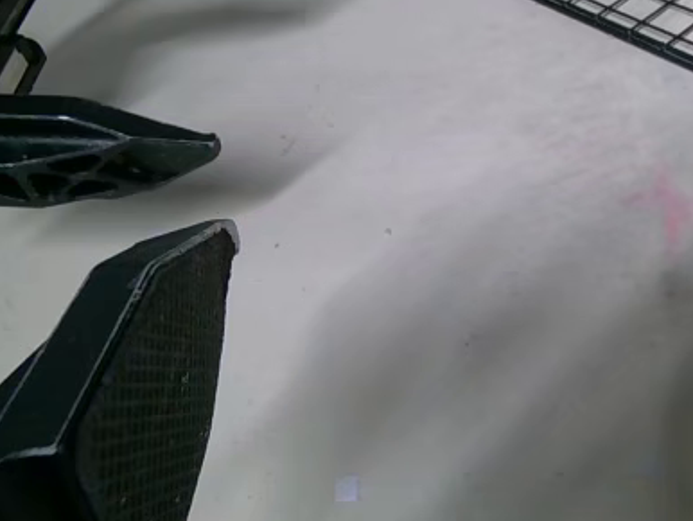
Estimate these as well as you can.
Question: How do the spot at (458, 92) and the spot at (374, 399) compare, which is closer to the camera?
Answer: spot at (374, 399)

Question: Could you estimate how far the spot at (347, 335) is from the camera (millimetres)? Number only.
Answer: 159

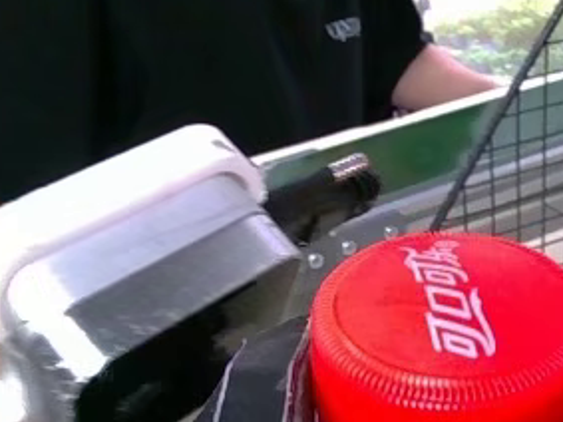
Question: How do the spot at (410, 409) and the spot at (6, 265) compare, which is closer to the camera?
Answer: spot at (410, 409)

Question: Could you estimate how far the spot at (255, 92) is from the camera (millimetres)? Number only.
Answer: 735

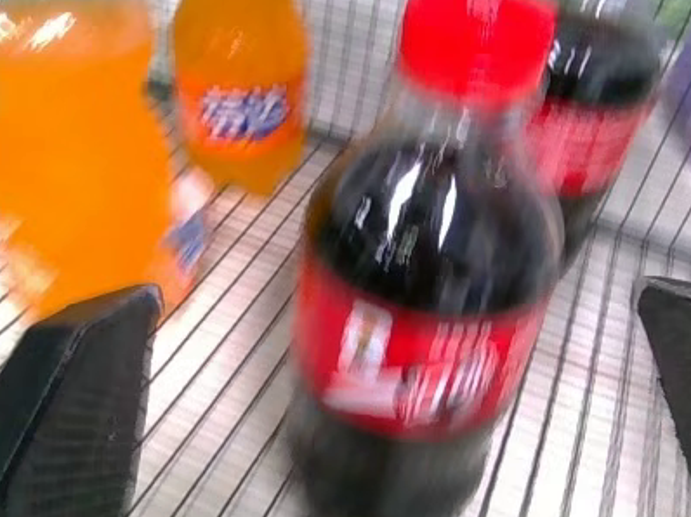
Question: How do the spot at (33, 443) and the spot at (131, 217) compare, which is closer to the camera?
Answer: spot at (33, 443)

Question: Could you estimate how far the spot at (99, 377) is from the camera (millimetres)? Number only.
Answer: 77

